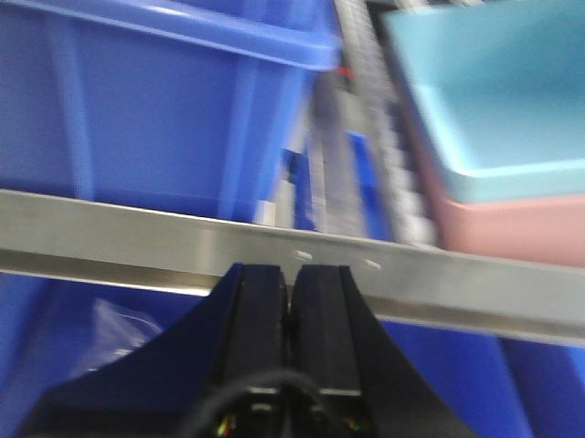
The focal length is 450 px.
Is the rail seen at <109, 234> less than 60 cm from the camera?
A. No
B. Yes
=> B
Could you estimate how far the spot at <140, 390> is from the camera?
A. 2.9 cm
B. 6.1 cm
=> B
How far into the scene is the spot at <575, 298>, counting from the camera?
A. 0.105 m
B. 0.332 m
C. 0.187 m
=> B
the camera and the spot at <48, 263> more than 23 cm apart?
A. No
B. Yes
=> B
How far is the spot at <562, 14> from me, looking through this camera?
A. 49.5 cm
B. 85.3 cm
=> A
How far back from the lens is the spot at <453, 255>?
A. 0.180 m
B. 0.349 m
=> B
